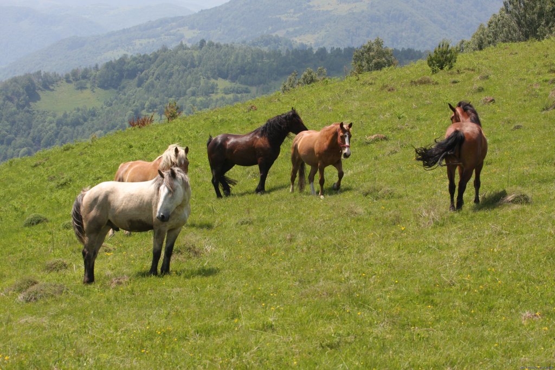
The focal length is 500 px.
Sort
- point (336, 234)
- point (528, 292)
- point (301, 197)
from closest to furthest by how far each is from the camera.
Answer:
point (528, 292), point (336, 234), point (301, 197)

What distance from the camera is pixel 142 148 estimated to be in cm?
3203

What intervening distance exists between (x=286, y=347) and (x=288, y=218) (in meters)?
8.27

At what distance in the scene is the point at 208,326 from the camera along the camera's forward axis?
27.9 ft

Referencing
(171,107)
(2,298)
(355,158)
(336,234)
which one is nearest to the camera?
(2,298)

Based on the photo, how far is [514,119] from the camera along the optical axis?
899 inches

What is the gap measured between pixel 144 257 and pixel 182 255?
1151 mm

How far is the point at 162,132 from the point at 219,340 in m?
28.5

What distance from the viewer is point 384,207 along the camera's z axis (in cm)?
1536

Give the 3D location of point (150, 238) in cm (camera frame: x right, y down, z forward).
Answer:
(-402, 169, 1575)

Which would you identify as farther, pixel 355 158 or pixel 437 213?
pixel 355 158

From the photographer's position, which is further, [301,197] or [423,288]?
[301,197]

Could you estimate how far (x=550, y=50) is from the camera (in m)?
33.8

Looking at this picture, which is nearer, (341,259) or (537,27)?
(341,259)

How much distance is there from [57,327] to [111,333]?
118 centimetres

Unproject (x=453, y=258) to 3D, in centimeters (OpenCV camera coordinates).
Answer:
(372, 155, 1048)

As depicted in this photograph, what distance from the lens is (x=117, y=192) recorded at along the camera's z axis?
11.8 metres

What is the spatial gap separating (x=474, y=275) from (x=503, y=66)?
26822 millimetres

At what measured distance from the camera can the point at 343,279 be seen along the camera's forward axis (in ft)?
33.5

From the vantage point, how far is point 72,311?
9758mm

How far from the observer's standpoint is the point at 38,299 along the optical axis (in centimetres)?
1081

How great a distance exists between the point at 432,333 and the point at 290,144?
19627 mm

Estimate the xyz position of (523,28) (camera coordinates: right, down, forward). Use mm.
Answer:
(24698, -15677, 49906)
